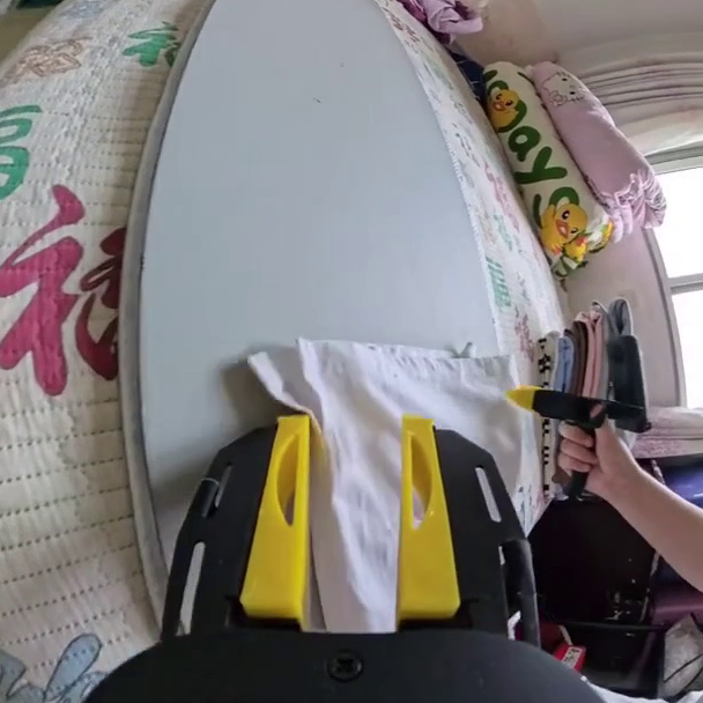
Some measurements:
Operator: how far away is point (249, 401) from the camera in this shot
In meters, please. No need to be exact.
Robot: About 0.16m
Operator: how far away is point (216, 565) from the camera in this shot
In meters, please. No need to be exact.
Robot: About 0.06m
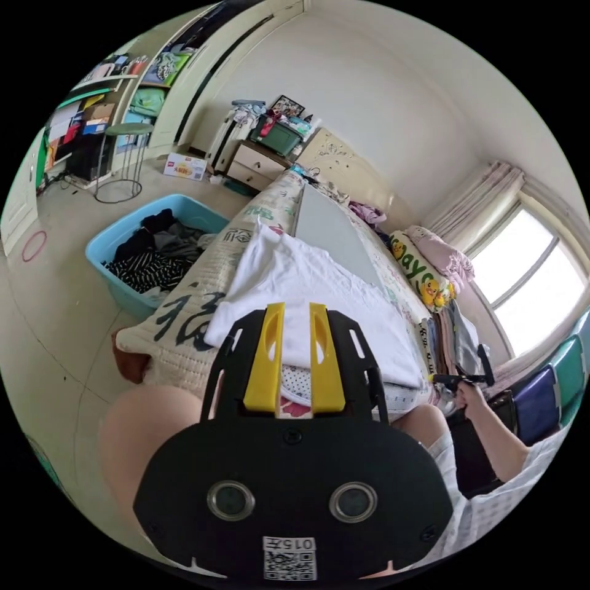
Operator: how far away is point (330, 182) from the camera in this shot
In meters, please. No need to be exact.
Robot: About 1.62m
Operator: how far away is point (360, 388) from the camera in this shot
In meters, please. No need to be exact.
Robot: About 0.06m
